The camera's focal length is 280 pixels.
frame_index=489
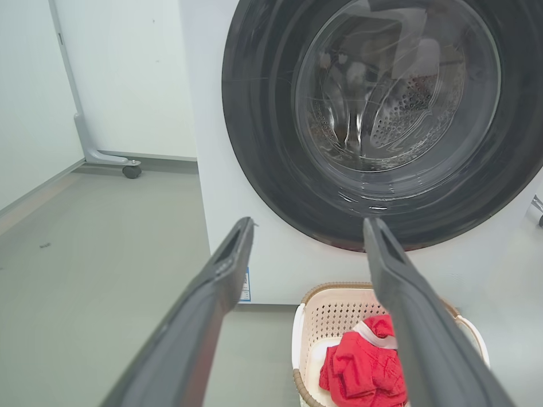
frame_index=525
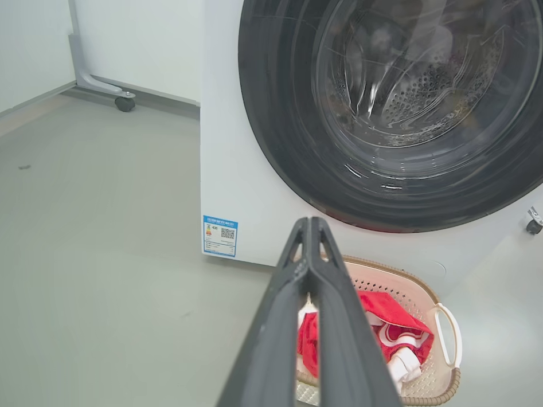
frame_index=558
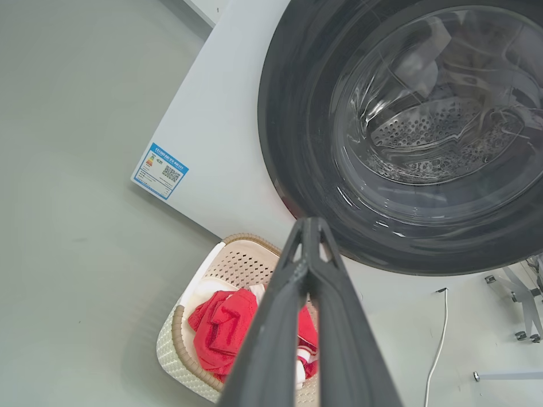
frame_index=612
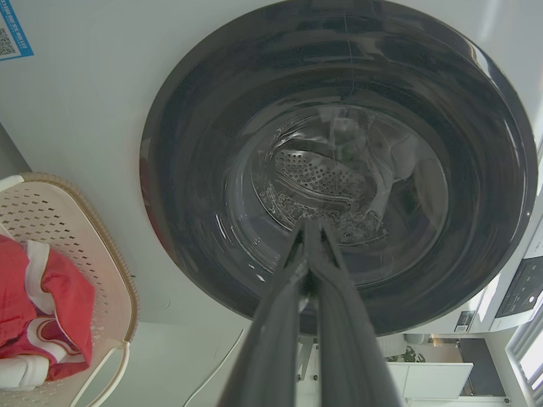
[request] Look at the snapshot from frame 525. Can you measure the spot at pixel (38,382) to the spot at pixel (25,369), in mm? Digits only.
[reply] 34
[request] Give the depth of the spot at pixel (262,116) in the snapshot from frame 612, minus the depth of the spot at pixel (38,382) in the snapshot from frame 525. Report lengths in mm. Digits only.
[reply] -113
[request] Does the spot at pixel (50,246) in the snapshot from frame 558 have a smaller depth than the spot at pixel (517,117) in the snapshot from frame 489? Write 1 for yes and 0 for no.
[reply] 0
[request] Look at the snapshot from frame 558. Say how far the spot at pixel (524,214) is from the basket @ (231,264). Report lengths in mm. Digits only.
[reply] 484
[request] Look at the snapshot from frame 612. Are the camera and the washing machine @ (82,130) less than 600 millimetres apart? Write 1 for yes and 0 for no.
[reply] 1
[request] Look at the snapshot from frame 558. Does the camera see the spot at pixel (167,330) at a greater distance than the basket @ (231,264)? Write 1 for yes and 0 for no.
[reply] 0
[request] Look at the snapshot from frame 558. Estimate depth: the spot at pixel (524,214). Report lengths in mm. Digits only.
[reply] 360
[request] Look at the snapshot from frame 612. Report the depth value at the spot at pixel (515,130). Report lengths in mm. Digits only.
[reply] 244
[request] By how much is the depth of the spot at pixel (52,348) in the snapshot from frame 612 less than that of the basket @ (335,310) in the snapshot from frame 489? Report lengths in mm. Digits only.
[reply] 133
